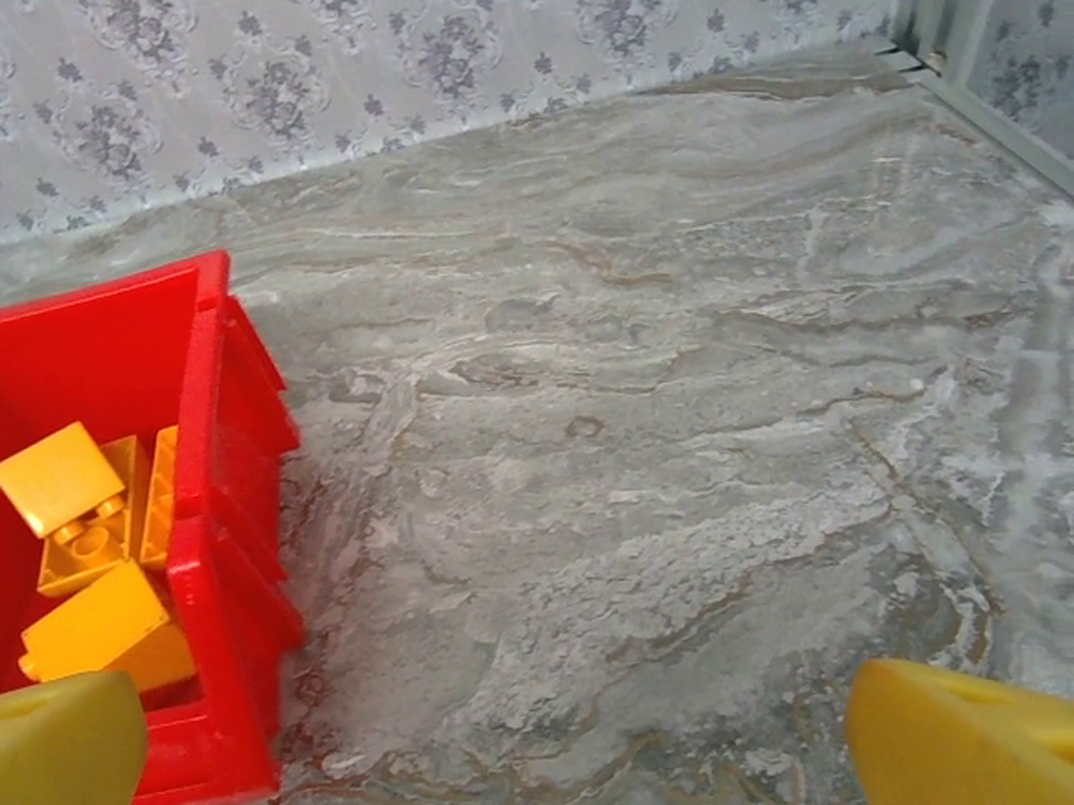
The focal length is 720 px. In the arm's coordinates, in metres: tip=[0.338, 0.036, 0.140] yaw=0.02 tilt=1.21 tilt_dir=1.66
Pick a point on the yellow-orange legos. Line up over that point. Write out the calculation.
Yellow-orange legos: pixel (91, 563)
Going straight down, the gripper lands: below the picture
Gap right in the picture: about -0.161 m
Gap up in the picture: about 0.102 m
Picture right, in the arm's axes = (cos(yaw), sin(yaw)) = (cos(0.02), sin(0.02)) = (1.000, 0.020)
Picture up, in the arm's axes = (-sin(yaw), cos(yaw)) = (-0.020, 1.000)
Move = gap right * picture right + gap up * picture up = -0.161 * (1.000, 0.020) + 0.102 * (-0.020, 1.000) = (-0.163, 0.099) m
Target = tip + move = (0.338, 0.036) + (-0.163, 0.099) = (0.175, 0.135) m
Length of the move = sqrt((-0.163)^2 + 0.099^2) = 0.191 m
Lined up to begin with (within 0.02 m)? 0.191 >= 0.02, so no
